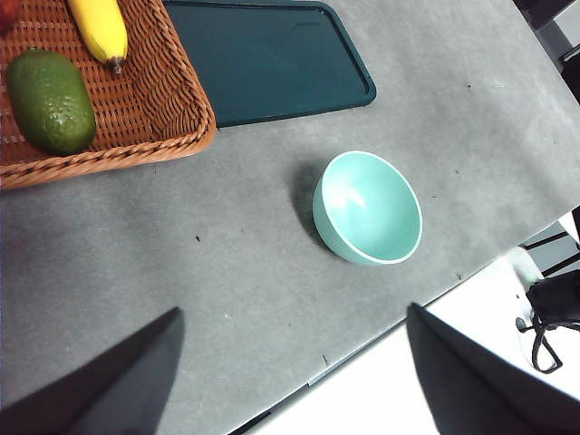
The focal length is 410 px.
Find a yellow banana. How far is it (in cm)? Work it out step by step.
Position in the image: (101, 30)
Edges: (83, 41), (125, 23)
Size in the image = √((125 - 83)² + (41 - 23)²) = 46 px
Actual size ≈ 3.8 cm
Depth = focal length × actual size / size in the image = 410 × 3.8 / 46 = 33.9 cm
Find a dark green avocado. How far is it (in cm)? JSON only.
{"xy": [50, 101], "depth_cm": 28.5}
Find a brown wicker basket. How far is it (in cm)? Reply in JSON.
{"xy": [155, 119], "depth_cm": 36.9}
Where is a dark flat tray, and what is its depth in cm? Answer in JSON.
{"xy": [264, 59], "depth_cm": 48.5}
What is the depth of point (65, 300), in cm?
29.7
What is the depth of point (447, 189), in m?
0.56
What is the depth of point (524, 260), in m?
0.57
